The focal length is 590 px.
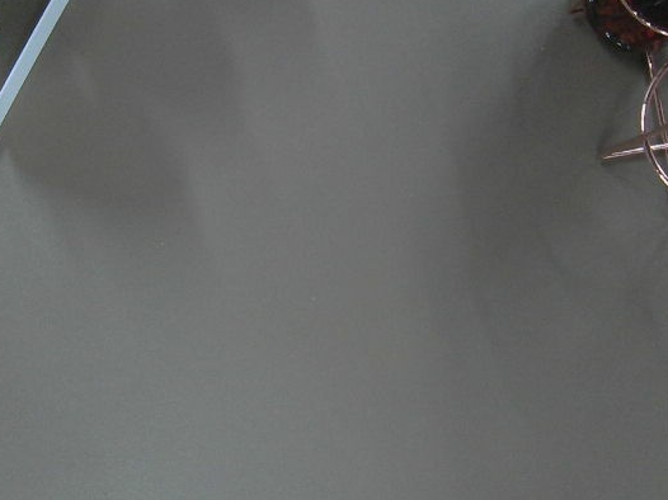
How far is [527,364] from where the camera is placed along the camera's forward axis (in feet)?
1.173

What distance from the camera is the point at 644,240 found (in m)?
0.360

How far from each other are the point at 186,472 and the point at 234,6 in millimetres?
288

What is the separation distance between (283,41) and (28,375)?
0.260m

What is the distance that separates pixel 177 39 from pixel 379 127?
136mm

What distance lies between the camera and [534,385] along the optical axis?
35.7cm

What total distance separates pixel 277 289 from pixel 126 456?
139 mm

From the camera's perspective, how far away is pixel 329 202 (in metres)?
0.360

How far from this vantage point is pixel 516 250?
1.179 feet

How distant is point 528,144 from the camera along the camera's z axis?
14.22 inches

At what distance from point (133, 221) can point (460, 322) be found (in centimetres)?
20.9

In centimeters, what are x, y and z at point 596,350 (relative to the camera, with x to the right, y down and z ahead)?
(15.6, 6.0, 35.8)

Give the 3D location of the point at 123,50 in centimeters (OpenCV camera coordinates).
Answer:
(-13.1, -12.4, 36.4)

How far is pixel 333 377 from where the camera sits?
35.7cm

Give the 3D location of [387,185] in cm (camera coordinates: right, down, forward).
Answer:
(3.3, -3.9, 36.1)

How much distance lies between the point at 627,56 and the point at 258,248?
250 millimetres

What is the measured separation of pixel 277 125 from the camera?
362mm

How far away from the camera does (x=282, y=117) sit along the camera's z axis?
36.2cm
